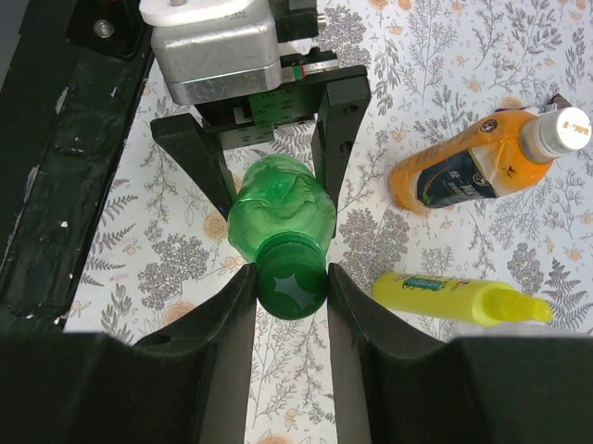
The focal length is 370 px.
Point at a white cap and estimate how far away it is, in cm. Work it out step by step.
Position in the image: (561, 133)
Edges: (556, 111), (567, 152)
Size in pixels = √((567 - 556)² + (152 - 111)²) = 42 px
Real size ≈ 2.8 cm
Distance = focal length · real size / size in pixels = 370 · 2.8 / 42 = 24.7 cm
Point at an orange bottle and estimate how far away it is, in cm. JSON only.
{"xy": [505, 153], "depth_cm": 27.1}
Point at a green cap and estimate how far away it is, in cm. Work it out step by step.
Position in the image: (291, 265)
Edges: (288, 234), (295, 318)
Size in pixels = √((295 - 288)² + (318 - 234)²) = 84 px
Real size ≈ 3.4 cm
Distance = focal length · real size / size in pixels = 370 · 3.4 / 84 = 15.0 cm
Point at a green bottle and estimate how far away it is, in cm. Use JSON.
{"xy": [283, 215], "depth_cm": 18.2}
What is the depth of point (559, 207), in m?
0.503
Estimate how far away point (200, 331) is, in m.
0.080
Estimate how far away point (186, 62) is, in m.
0.120
